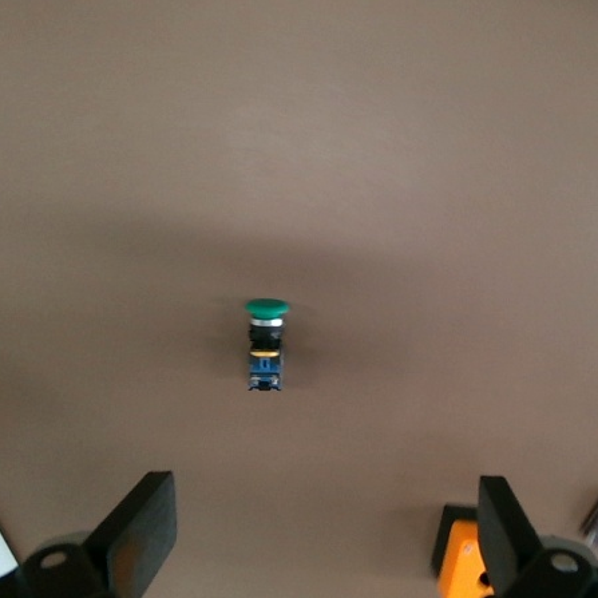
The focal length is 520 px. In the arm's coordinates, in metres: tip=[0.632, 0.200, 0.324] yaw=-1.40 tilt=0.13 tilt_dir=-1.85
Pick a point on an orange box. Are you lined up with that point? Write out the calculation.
Orange box: pixel (459, 565)
Spot straight below the gripper: (308, 304)
Error right in the image ~ 0.136 m
Error up in the image ~ -0.251 m
Image right, in the arm's axes = (cos(yaw), sin(yaw)) = (cos(-1.40), sin(-1.40)) = (0.170, -0.985)
Image up, in the arm's axes = (-sin(yaw), cos(yaw)) = (0.985, 0.170)
Move = error right * image right + error up * image up = 0.136 * (0.170, -0.985) + (-0.251) * (0.985, 0.170) = (-0.224, -0.177) m
Target = tip + move = (0.632, 0.200) + (-0.224, -0.177) = (0.408, 0.023) m
Length of the move = sqrt((-0.224)**2 + (-0.177)**2) = 0.285 m
Lined up (within 0.02 m)? 0.285 >= 0.02, so no
